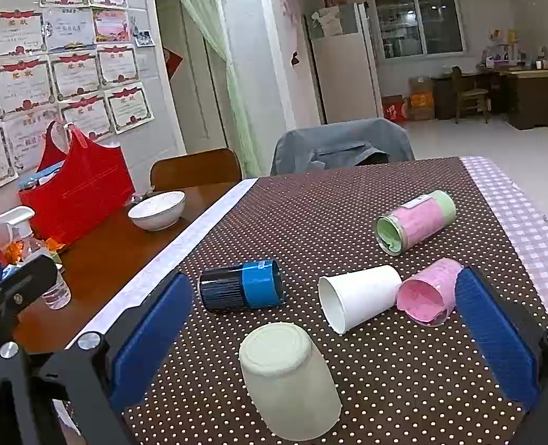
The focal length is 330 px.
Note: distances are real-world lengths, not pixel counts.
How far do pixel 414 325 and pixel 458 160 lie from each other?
61.2cm

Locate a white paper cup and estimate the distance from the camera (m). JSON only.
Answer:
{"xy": [360, 297], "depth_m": 0.355}

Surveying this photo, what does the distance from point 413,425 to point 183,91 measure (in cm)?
268.9

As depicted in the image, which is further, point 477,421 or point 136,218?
point 136,218

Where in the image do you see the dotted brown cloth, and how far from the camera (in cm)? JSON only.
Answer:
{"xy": [364, 201], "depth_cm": 70.3}

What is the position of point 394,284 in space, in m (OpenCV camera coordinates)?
(0.140, 0.077, 0.370)

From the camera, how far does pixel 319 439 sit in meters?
0.257

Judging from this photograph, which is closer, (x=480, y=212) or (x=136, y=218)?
(x=480, y=212)

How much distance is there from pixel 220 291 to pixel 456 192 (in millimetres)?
505

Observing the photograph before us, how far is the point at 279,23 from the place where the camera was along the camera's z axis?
7.775 feet

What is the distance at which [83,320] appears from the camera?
0.514 m

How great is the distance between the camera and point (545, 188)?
68.27 inches

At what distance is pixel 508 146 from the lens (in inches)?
102.96

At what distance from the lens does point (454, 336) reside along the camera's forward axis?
0.315 metres

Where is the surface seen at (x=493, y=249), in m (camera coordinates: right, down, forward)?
(0.327, 0.051, 0.417)

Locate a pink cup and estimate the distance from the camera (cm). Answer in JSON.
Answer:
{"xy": [428, 291], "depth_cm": 34.6}

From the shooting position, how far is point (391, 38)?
425.9 cm

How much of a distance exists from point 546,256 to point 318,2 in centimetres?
459.9

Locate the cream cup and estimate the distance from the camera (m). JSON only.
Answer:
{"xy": [288, 381], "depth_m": 0.233}

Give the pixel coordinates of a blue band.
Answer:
(262, 284)

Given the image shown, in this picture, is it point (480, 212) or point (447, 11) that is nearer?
point (480, 212)

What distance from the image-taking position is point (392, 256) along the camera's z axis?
0.492m
